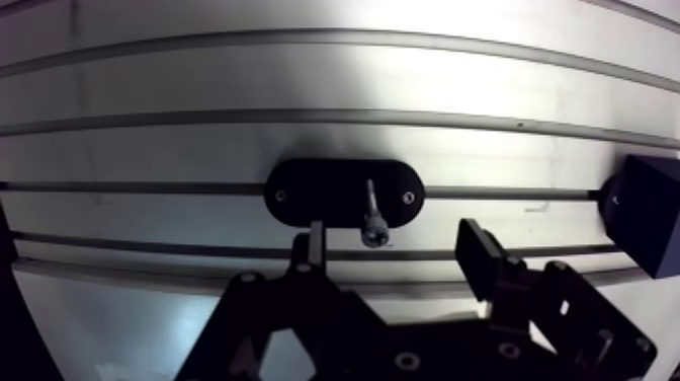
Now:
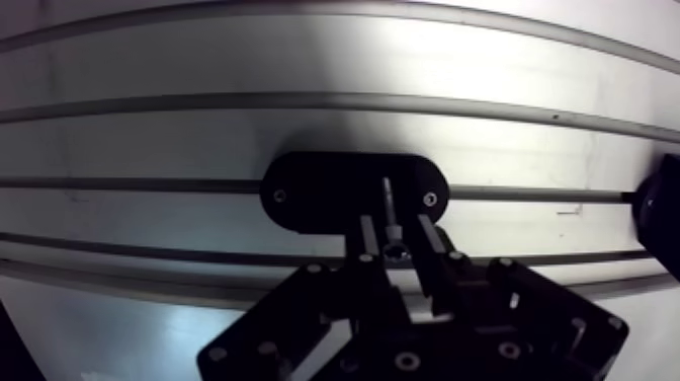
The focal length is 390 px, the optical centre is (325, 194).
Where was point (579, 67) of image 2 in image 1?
[540, 81]
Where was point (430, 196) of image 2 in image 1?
[408, 195]
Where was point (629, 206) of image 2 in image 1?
[595, 203]
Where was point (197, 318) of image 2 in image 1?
[208, 307]
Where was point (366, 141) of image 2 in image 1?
[354, 149]
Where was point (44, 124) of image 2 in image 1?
[70, 134]
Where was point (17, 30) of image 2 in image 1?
[46, 50]
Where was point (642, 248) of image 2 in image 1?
[610, 242]
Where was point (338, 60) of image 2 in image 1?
[329, 81]
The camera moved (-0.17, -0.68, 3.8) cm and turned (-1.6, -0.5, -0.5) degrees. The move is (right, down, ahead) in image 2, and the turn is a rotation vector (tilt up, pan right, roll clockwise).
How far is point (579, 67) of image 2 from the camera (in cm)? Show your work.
Match in image 1: (540, 81)
Lens distortion: too large to triangulate
Estimated depth ≈ 18.2 cm
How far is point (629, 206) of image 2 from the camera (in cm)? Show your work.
Match in image 1: (595, 203)
Lens distortion: too large to triangulate
Estimated depth ≈ 21.9 cm
